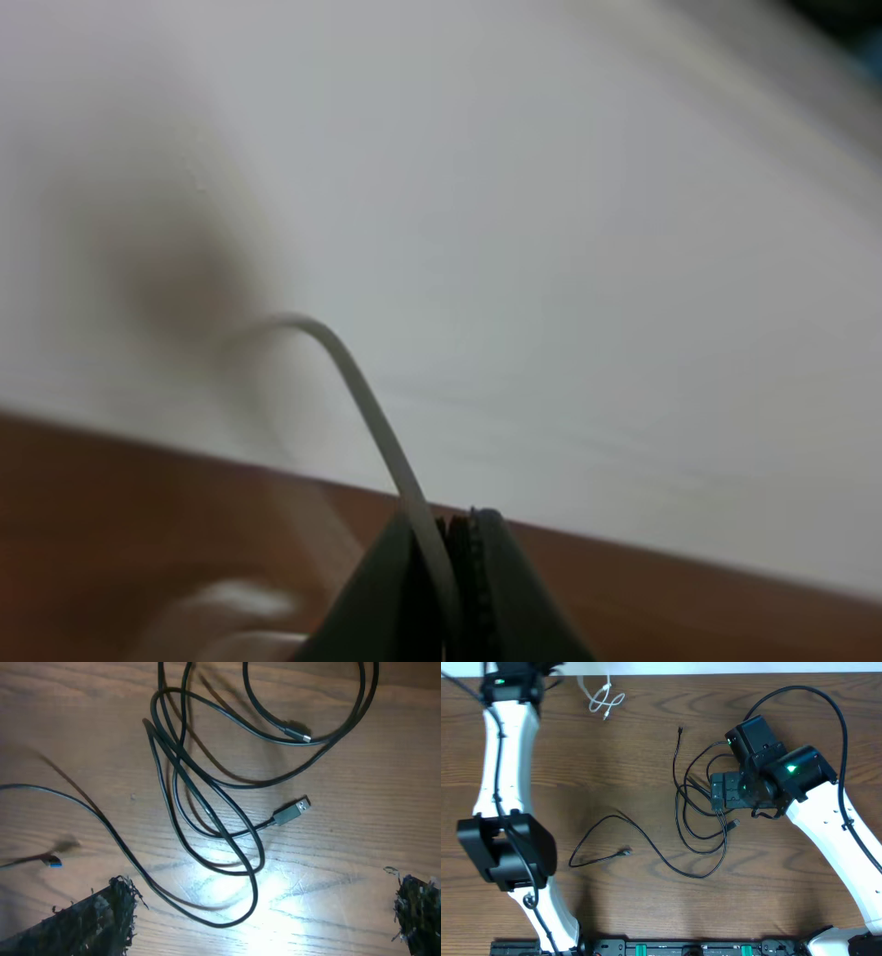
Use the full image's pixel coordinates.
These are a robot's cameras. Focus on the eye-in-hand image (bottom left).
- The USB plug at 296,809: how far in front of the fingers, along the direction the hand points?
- Approx. 183 millimeters.
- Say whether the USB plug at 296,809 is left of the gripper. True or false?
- False.
